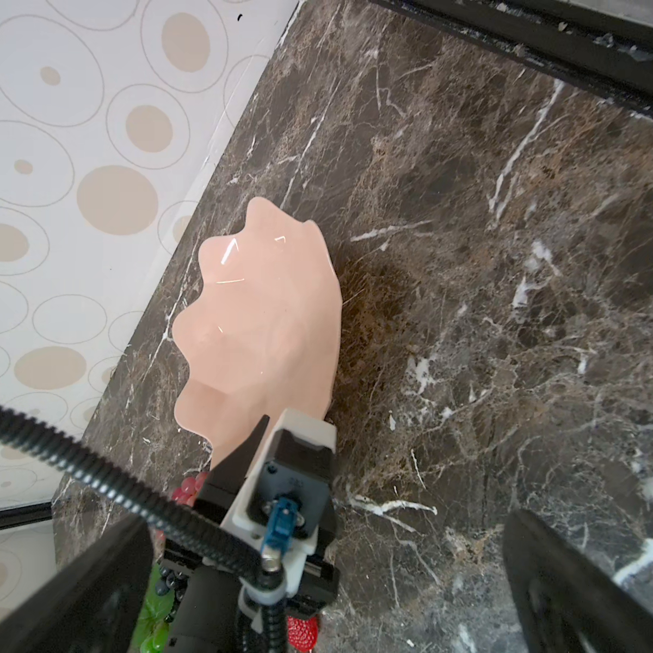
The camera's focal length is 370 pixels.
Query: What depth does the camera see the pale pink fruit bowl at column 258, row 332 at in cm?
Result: I'd say 39.1 centimeters.
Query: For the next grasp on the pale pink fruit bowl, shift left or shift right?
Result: Hmm, left.
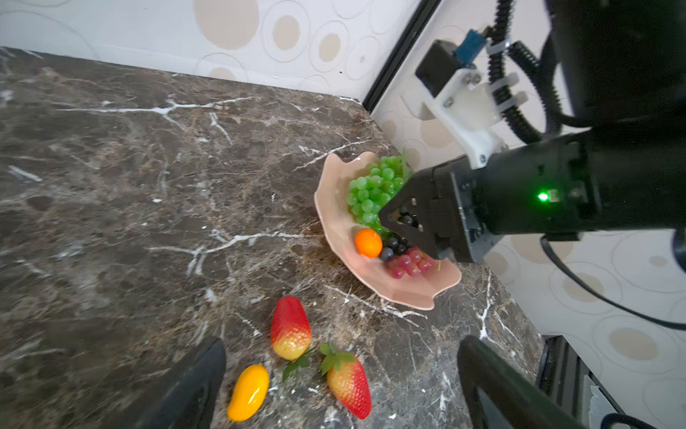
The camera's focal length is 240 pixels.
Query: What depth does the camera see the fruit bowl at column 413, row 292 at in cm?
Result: I'd say 32.9 centimeters.
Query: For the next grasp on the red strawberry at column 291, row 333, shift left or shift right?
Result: Hmm, left.
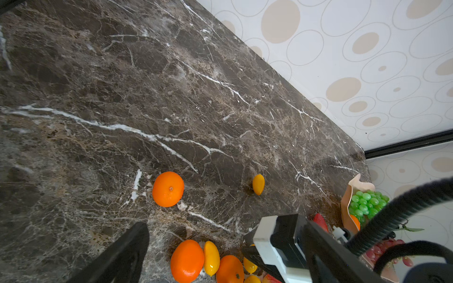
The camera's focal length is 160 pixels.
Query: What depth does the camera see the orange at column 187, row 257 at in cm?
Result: I'd say 20.0 centimeters.
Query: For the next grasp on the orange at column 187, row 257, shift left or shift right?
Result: Hmm, left.
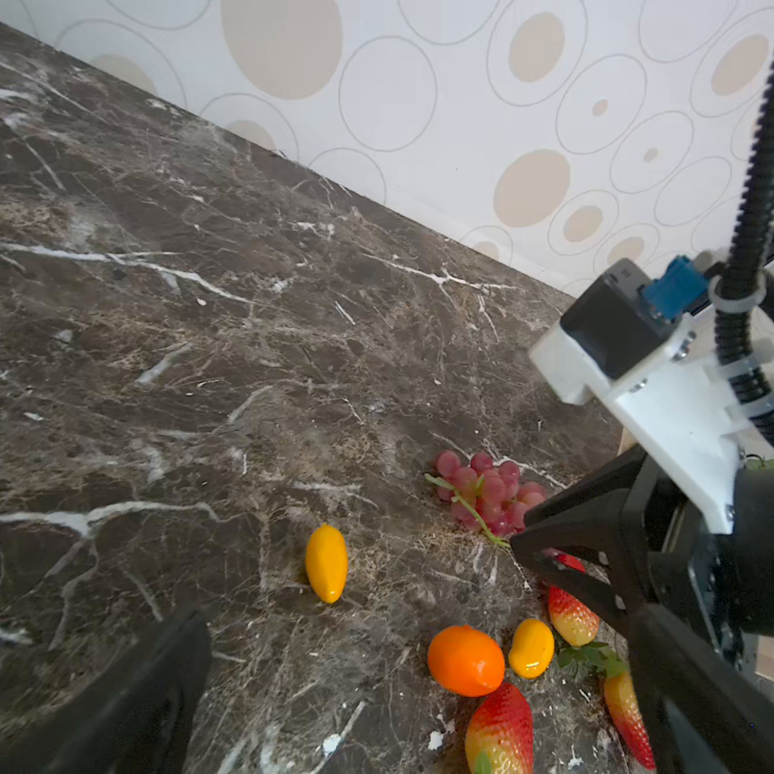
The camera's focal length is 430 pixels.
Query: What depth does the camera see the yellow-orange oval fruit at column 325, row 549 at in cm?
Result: I'd say 24.2 centimeters.
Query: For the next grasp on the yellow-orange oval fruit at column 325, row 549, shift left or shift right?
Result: Hmm, left.
